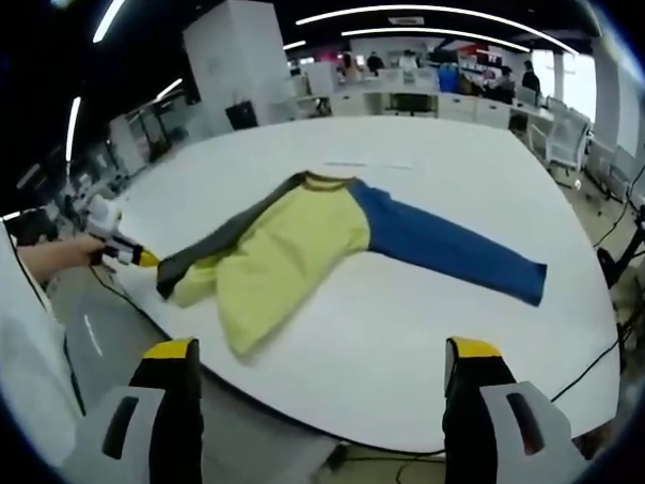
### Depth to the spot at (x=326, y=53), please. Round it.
418cm

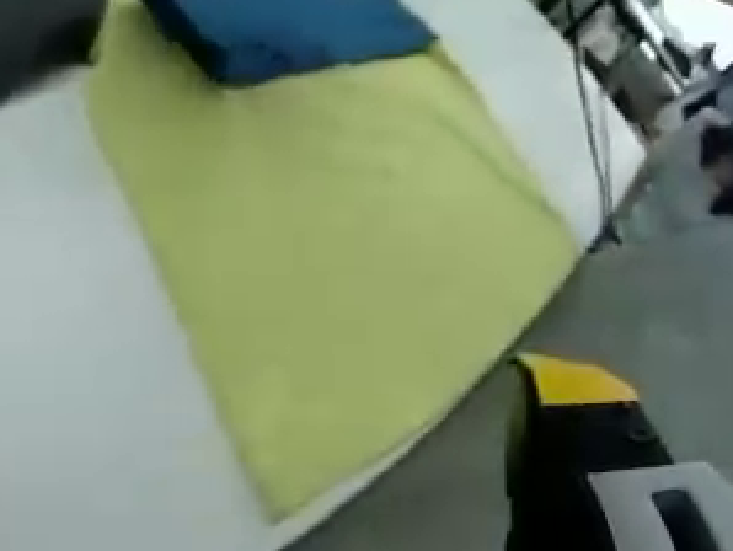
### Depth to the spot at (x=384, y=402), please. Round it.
26cm

